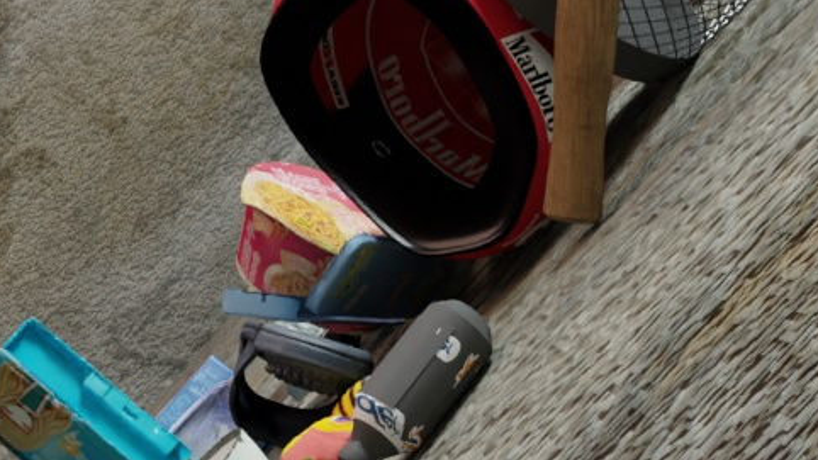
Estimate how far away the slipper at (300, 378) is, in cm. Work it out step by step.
Edge pixels: (234, 371), (371, 371)
Physical span across the view: about 9.6 cm
Span in pixels = 371 - 234 = 137 px
Focal length: about 1560 px
Distance from the camera = focal length * physical span / span in pixels = 1560 * 9.6 / 137 = 109.3 cm
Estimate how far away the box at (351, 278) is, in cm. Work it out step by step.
Edge pixels: (224, 292), (443, 290)
Physical span across the view: about 15.3 cm
Span in pixels = sqrt((443 - 224)^2 + (292 - 290)^2) = 219 px
Distance from the camera = focal length * physical span / span in pixels = 1560 * 15.3 / 219 = 109.0 cm
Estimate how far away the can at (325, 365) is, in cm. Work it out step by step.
Edge pixels: (281, 332), (370, 368)
Physical span across the view: about 8.1 cm
Span in pixels = sqrt((370 - 281)^2 + (368 - 332)^2) = 96 px
Distance from the camera = focal length * physical span / span in pixels = 1560 * 8.1 / 96 = 131.6 cm
